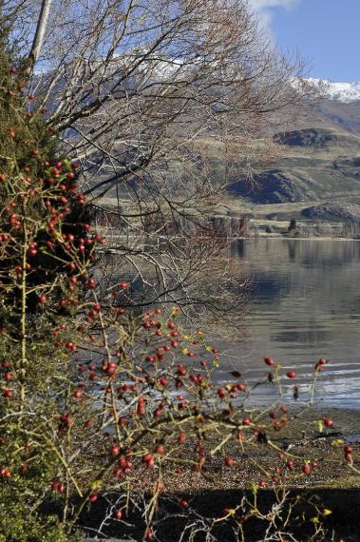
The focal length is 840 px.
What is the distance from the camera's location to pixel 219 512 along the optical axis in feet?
40.3

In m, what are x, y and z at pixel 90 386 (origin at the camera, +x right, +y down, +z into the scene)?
(-0.79, 1.02, 7.46)

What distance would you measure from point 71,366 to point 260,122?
967 centimetres

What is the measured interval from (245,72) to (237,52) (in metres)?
0.43

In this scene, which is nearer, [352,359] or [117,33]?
[117,33]

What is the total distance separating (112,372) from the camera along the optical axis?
5323 mm

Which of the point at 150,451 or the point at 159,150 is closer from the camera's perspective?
the point at 150,451

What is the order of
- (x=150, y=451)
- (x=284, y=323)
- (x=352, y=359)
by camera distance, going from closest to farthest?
(x=150, y=451) → (x=352, y=359) → (x=284, y=323)

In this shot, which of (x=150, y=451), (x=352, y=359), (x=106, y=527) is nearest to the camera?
(x=150, y=451)

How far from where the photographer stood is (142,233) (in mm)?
17207

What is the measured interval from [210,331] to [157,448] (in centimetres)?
1303

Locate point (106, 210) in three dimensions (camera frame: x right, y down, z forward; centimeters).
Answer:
(-148, -122, 1690)

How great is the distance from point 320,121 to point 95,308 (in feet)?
36.5

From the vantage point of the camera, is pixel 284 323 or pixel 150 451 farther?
pixel 284 323

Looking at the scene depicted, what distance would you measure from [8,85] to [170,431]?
742cm

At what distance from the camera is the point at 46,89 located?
16.6 m

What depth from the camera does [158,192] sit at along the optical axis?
1670 cm

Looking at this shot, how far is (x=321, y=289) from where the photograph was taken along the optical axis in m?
73.3

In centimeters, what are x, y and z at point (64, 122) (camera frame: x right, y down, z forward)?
(-221, -283, 1592)

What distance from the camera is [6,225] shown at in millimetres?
8996

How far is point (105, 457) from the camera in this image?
744 centimetres

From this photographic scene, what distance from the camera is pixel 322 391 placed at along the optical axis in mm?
31381

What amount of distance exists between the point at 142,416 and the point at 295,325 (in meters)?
43.6
